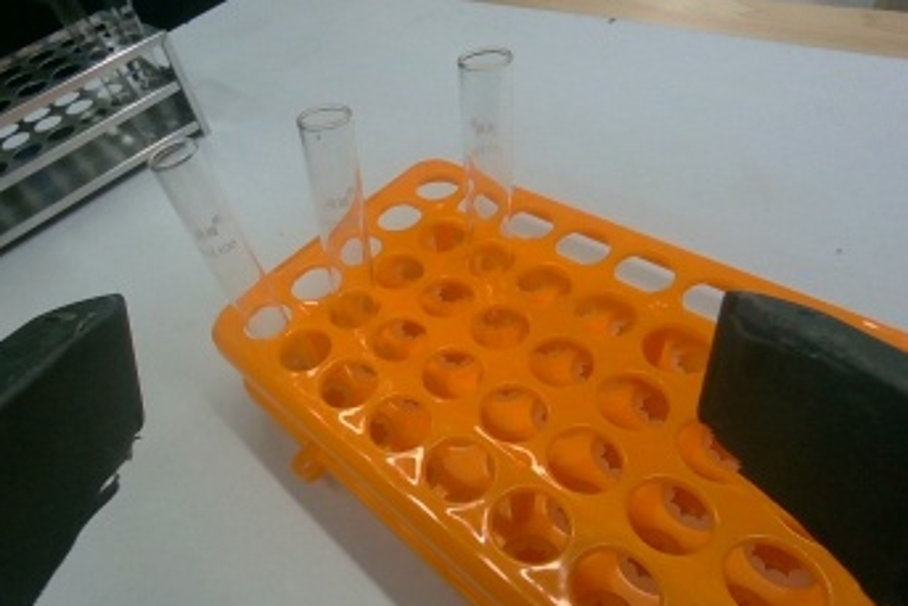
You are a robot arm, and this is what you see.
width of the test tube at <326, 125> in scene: 14 mm
